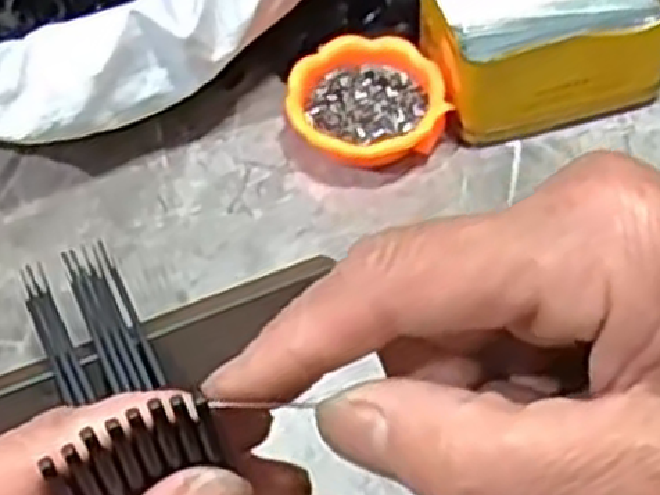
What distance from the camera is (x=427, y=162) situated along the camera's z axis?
1.772 feet

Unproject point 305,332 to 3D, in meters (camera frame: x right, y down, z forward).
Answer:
(-0.005, 0.016, 0.207)

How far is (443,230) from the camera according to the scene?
195mm

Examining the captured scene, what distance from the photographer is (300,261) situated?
1.674 feet

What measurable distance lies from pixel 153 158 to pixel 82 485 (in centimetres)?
34.7

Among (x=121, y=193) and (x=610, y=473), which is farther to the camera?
(x=121, y=193)

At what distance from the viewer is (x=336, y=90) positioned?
557 millimetres

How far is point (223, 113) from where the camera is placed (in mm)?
577

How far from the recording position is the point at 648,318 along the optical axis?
0.605ft

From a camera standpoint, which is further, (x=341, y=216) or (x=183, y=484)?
(x=341, y=216)

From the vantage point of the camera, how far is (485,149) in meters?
0.54

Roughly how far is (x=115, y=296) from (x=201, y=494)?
9.84 inches

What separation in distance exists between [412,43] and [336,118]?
60 mm

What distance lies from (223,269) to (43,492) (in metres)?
0.29

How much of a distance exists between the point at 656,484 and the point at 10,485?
0.12 metres

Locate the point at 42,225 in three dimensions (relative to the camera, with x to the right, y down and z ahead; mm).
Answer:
(-141, -11, 532)

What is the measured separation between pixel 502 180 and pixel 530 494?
351 mm

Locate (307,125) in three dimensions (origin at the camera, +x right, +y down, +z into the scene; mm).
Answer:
(-11, -60, 528)

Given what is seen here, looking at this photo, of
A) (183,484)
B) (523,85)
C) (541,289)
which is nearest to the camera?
(541,289)

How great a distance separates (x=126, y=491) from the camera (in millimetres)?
228

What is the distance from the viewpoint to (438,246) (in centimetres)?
19.3

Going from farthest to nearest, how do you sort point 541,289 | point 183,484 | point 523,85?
point 523,85, point 183,484, point 541,289
